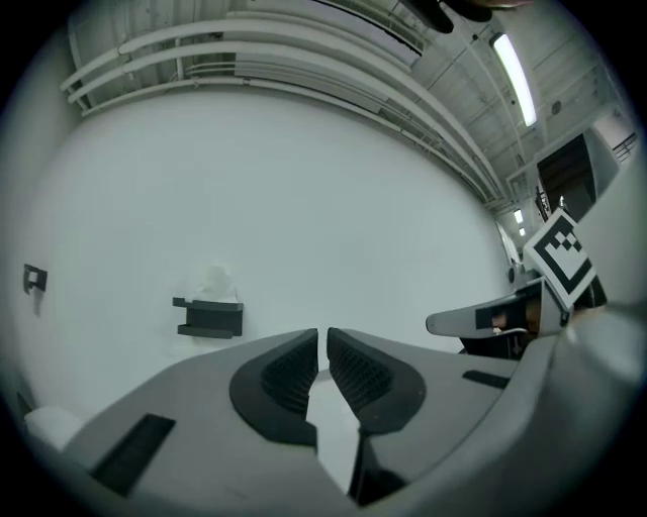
The depth of pixel x=239, y=315 is 0.39 m.
The photo places pixel x=322, y=311 at a depth of 0.48 m.
The distance between the lens and pixel x=192, y=227 is 0.41 m.
Between pixel x=239, y=315 and pixel x=321, y=137, the distance is 0.98 m.
